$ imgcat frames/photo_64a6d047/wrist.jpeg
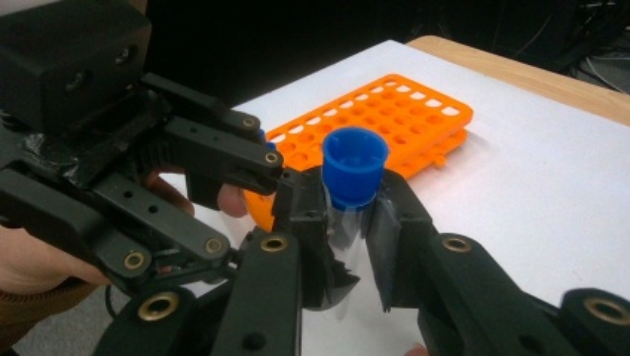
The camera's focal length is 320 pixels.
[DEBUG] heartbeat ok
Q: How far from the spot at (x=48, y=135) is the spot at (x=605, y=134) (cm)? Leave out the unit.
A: 46.0
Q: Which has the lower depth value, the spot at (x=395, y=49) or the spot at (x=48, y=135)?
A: spot at (x=48, y=135)
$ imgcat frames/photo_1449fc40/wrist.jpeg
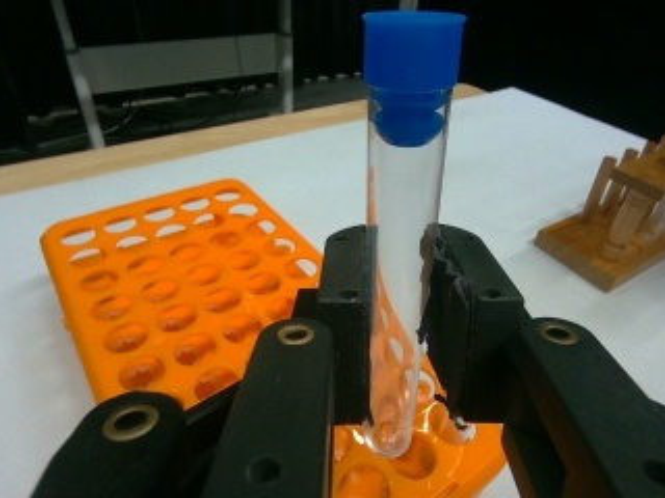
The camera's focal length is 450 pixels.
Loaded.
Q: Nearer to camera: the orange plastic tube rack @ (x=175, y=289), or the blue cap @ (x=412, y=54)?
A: blue cap
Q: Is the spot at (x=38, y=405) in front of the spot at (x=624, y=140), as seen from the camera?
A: yep
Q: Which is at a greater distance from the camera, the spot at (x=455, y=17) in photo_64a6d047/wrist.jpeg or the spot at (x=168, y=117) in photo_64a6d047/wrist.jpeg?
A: spot at (x=455, y=17) in photo_64a6d047/wrist.jpeg
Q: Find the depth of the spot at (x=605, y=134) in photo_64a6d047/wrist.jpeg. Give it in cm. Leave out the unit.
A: 33.7
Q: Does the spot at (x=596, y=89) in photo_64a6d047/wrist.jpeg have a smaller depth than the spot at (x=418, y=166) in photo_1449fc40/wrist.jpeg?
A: nope
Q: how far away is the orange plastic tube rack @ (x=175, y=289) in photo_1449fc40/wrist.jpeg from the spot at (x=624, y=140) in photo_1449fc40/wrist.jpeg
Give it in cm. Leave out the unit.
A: 56.8
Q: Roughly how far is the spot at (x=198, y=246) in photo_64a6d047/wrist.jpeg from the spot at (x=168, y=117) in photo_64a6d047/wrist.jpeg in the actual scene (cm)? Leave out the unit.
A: 6.3
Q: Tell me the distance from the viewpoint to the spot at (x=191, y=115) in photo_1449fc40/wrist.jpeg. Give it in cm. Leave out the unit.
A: 209.5
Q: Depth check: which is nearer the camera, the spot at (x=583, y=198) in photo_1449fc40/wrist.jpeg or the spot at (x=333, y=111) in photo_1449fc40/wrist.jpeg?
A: spot at (x=583, y=198) in photo_1449fc40/wrist.jpeg
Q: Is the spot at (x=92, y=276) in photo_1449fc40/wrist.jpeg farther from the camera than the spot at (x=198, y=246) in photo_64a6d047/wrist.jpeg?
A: yep
